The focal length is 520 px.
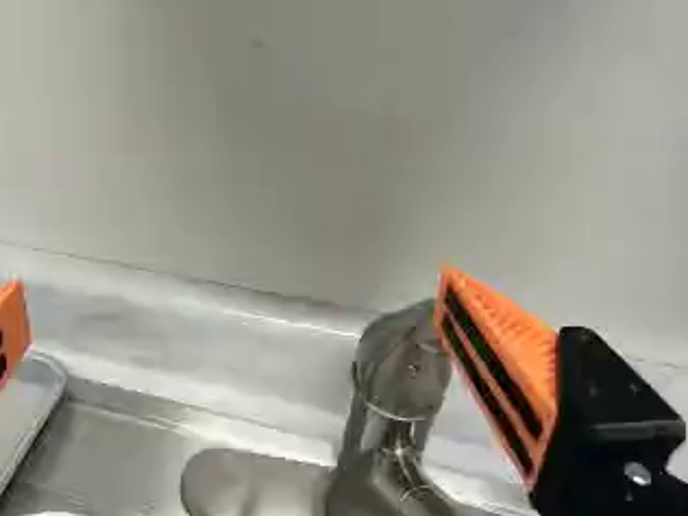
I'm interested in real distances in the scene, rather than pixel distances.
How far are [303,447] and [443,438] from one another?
112mm

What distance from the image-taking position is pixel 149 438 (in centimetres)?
42.2

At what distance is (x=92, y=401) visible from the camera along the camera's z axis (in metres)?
0.435

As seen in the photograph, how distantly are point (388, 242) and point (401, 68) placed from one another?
12.8 centimetres

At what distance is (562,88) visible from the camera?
30.0cm

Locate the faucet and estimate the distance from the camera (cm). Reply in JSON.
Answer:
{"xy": [399, 392], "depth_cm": 28.6}

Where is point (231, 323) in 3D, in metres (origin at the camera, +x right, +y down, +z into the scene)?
(-0.089, 0.052, 0.418)

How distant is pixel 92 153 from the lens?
1.145 ft

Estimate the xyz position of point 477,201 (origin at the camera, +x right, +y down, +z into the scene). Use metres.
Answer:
(0.082, -0.037, 0.352)

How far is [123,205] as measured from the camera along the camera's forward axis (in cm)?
37.9

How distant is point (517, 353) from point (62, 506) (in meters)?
0.370

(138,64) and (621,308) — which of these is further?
(621,308)

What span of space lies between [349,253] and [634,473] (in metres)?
0.274

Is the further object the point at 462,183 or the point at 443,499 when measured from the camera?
the point at 462,183

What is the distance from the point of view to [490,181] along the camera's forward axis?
1.120 feet

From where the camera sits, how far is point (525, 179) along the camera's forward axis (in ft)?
1.112

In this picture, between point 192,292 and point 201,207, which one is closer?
point 201,207

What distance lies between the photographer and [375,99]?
0.309 m
